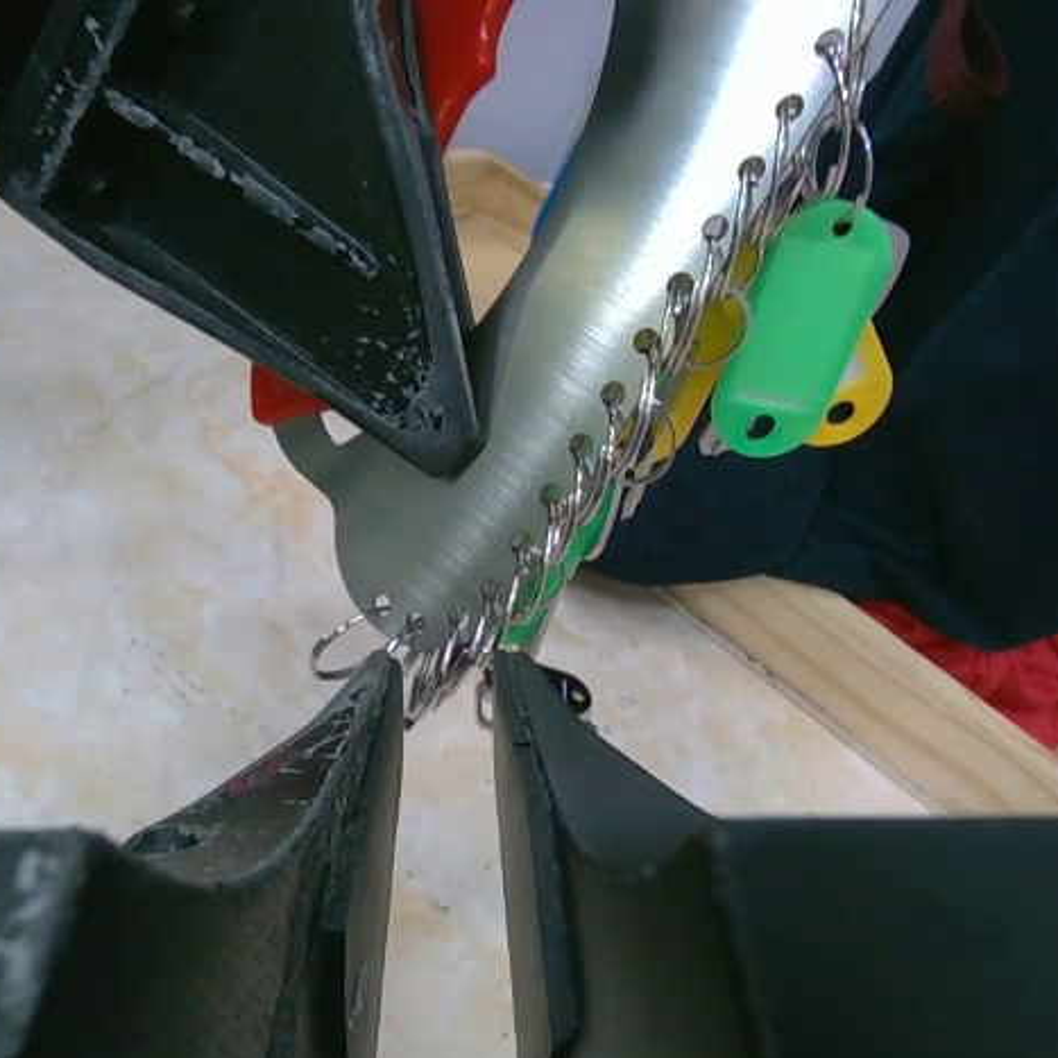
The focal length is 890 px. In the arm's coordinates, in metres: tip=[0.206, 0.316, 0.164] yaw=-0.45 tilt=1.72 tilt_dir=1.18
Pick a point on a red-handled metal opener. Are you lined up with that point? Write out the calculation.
Red-handled metal opener: pixel (467, 39)
Spot straight below the gripper: (253, 1019)
Error right in the image ≈ -0.027 m, ignoring height (the point only appears right of the landing spot because of the viewpoint)
Error up in the image ≈ 0.078 m
Image right, in the arm's axes = (cos(yaw), sin(yaw)) = (cos(-0.45), sin(-0.45)) = (0.900, -0.435)
Image up, in the arm's axes = (-sin(yaw), cos(yaw)) = (0.435, 0.900)
Move = error right × image right + error up × image up = -0.027 × (0.900, -0.435) + 0.078 × (0.435, 0.900) = (0.010, 0.082) m
Goal = tip + move = (0.206, 0.316) + (0.010, 0.082) = (0.216, 0.398) m
Length of the move = √(0.010² + 0.082²) = 0.083 m
Lined up (within 0.02 m)? 0.083 ≥ 0.02, so no
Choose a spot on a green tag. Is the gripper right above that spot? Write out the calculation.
Green tag: pixel (825, 272)
Spot straight below the gripper: (253, 1019)
Error right in the image ≈ 0.039 m
Error up in the image ≈ 0.042 m
Image right, in the arm's axes = (cos(yaw), sin(yaw)) = (cos(-0.45), sin(-0.45)) = (0.900, -0.435)
Image up, in the arm's axes = (-sin(yaw), cos(yaw)) = (0.435, 0.900)
Move = error right × image right + error up × image up = 0.039 × (0.900, -0.435) + 0.042 × (0.435, 0.900) = (0.053, 0.021) m
Goal = tip + move = (0.206, 0.316) + (0.053, 0.021) = (0.259, 0.337) m
Length of the move = √(0.053² + 0.021²) = 0.057 m
Lined up (within 0.02 m)? 0.057 ≥ 0.02, so no
